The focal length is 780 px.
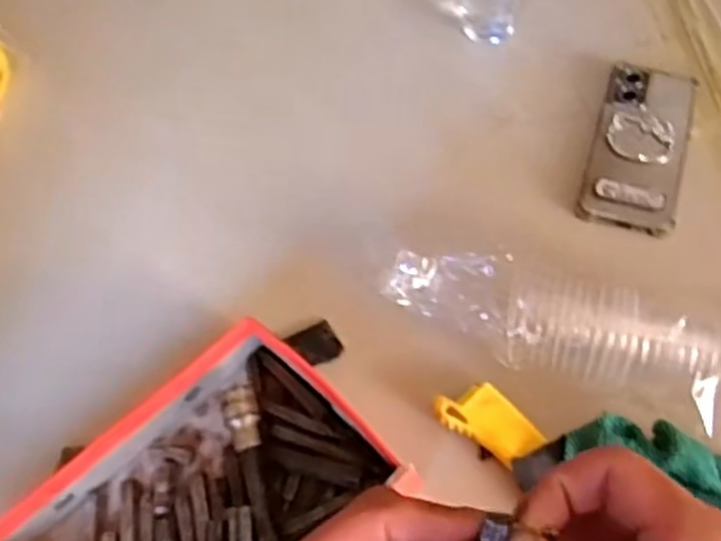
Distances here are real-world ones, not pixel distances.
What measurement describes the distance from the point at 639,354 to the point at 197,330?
0.30m

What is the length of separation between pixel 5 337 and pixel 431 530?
41.8 centimetres

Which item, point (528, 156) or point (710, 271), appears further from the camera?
point (528, 156)

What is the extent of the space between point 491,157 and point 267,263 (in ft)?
0.62

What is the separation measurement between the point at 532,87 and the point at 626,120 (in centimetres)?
8.9

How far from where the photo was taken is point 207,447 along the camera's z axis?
21.29 inches

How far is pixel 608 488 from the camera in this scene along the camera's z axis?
263 millimetres

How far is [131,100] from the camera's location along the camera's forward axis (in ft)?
2.21

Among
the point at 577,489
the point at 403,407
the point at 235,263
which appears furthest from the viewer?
the point at 235,263

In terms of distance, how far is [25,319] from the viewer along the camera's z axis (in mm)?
606

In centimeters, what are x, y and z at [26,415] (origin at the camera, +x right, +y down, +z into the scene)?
(-20.8, 9.2, 57.3)

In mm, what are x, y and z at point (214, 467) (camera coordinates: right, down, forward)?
(-86, 123, 533)

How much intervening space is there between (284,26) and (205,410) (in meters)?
0.34

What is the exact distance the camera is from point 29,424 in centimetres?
57.0

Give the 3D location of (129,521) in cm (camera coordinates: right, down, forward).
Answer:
(-13.1, 14.8, 51.7)

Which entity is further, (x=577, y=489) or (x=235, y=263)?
(x=235, y=263)

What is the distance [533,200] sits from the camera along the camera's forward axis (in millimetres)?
590

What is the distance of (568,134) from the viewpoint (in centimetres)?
61.1

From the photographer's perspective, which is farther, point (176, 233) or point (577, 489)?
point (176, 233)

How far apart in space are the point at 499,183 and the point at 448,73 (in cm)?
12.5

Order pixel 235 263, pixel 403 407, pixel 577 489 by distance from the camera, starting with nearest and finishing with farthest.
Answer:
pixel 577 489 < pixel 403 407 < pixel 235 263

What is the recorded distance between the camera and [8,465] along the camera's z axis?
560mm

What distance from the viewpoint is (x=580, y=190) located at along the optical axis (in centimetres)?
58.4
